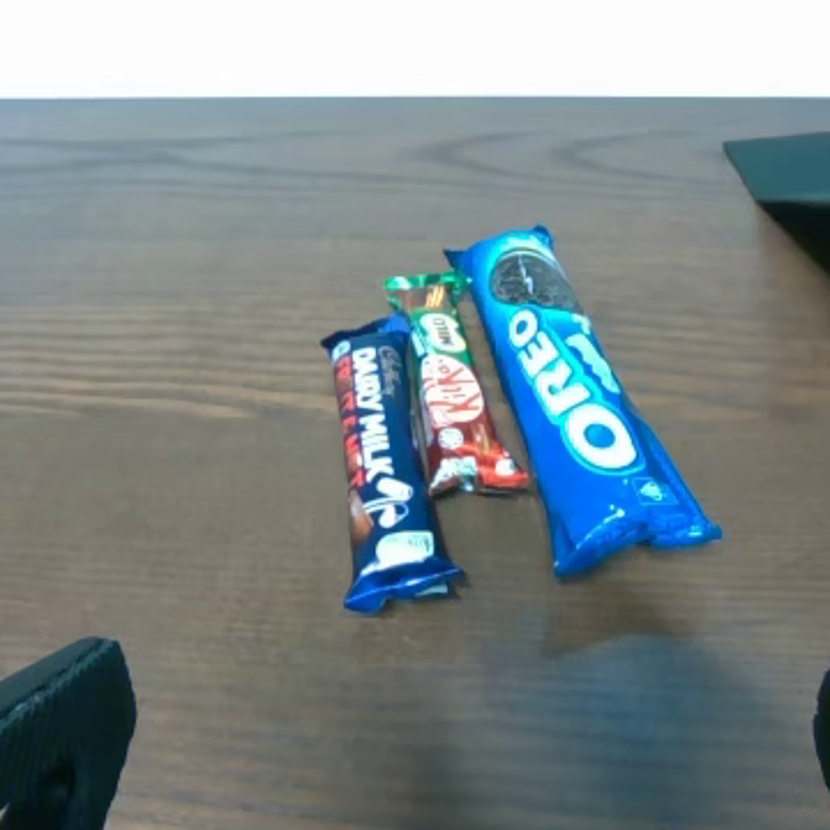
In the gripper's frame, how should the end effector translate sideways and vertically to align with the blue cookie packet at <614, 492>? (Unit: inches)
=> 2.0 in to the right; 2.5 in down.
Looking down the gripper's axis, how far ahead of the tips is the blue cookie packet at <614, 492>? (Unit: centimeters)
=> 14.6 cm.
